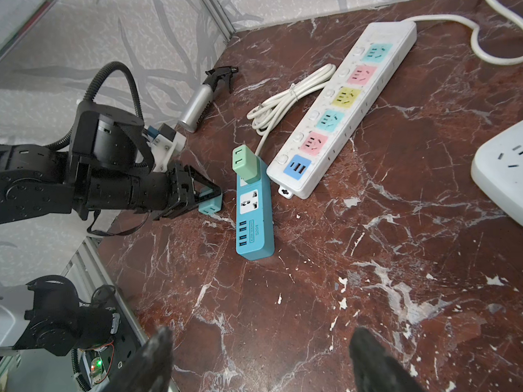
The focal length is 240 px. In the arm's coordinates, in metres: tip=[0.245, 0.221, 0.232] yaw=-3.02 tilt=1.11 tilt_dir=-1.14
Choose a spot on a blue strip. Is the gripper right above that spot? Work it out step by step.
Blue strip: at (252, 221)
Going straight down, the gripper lands at: (365, 351)
Gap right in the image ≈ -0.121 m
Gap up in the image ≈ 0.162 m
Image right, in the arm's axes = (cos(yaw), sin(yaw)) = (cos(-3.02), sin(-3.02)) = (-0.993, -0.121)
Image up, in the arm's axes = (-sin(yaw), cos(yaw)) = (0.121, -0.993)
Move = gap right × image right + gap up × image up = -0.121 × (-0.993, -0.121) + 0.162 × (0.121, -0.993) = (0.140, -0.146) m
Goal = tip + move = (0.245, 0.221) + (0.140, -0.146) = (0.385, 0.075) m
Length of the move = √(0.140² + (-0.146)²) = 0.202 m
Lined up (within 0.02 m)? 0.202 ≥ 0.02, so no
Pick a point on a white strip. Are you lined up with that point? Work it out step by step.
White strip: at (344, 108)
Going straight down, the gripper lands at: (365, 351)
Gap right in the image ≈ 0.044 m (as if seen from straight overhead; perspective puts the point's pixel left of the landing spot)
Gap up in the image ≈ 0.297 m
Image right, in the arm's axes = (cos(yaw), sin(yaw)) = (cos(-3.02), sin(-3.02)) = (-0.993, -0.121)
Image up, in the arm's axes = (-sin(yaw), cos(yaw)) = (0.121, -0.993)
Move = gap right × image right + gap up × image up = 0.044 × (-0.993, -0.121) + 0.297 × (0.121, -0.993) = (-0.008, -0.300) m
Goal = tip + move = (0.245, 0.221) + (-0.008, -0.300) = (0.237, -0.079) m
Length of the move = √((-0.008)² + (-0.300)²) = 0.300 m
Lined up (within 0.02 m)? 0.300 ≥ 0.02, so no
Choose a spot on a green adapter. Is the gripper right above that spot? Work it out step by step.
Green adapter: at (244, 162)
Going straight down, the gripper lands at: (365, 351)
Gap right in the image ≈ -0.108 m
Gap up in the image ≈ 0.231 m
Image right, in the arm's axes = (cos(yaw), sin(yaw)) = (cos(-3.02), sin(-3.02)) = (-0.993, -0.121)
Image up, in the arm's axes = (-sin(yaw), cos(yaw)) = (0.121, -0.993)
Move = gap right × image right + gap up × image up = -0.108 × (-0.993, -0.121) + 0.231 × (0.121, -0.993) = (0.135, -0.216) m
Goal = tip + move = (0.245, 0.221) + (0.135, -0.216) = (0.380, 0.005) m
Length of the move = √(0.135² + (-0.216)²) = 0.255 m
Lined up (within 0.02 m)? 0.255 ≥ 0.02, so no
